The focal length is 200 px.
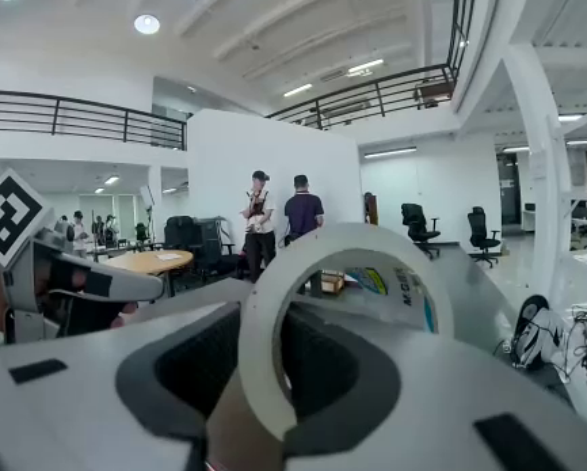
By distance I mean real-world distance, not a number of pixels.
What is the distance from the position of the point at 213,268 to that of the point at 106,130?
432.9cm

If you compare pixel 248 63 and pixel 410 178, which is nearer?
pixel 410 178

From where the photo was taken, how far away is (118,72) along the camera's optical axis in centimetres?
310.6

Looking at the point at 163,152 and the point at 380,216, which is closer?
the point at 163,152

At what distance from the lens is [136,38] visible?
3.083 metres

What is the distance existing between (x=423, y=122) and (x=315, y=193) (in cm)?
283.7

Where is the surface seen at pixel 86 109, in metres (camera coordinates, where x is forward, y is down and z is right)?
(2.678, -2.801, -4.692)

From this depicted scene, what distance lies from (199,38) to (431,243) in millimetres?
9101

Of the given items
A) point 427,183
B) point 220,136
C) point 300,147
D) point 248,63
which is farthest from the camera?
point 248,63

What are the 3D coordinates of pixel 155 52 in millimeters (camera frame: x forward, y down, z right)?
(3672, -5294, -3856)

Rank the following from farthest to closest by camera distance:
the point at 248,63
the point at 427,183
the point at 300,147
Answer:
the point at 248,63, the point at 427,183, the point at 300,147

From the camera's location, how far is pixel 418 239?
176.18 inches

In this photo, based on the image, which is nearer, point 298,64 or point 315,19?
point 315,19

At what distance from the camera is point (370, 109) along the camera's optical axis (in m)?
4.489

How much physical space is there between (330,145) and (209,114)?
3230 mm

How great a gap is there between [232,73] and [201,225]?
6.438 m

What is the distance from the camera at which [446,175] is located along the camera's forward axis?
14.762ft

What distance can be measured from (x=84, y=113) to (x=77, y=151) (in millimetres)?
1024

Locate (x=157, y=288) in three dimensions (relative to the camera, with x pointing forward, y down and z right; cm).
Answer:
(18.2, 5.8, -13.6)

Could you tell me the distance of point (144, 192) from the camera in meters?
3.708

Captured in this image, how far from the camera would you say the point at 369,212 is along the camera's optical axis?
4.367 metres

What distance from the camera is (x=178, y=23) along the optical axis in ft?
11.502

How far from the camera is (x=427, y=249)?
455.1 centimetres
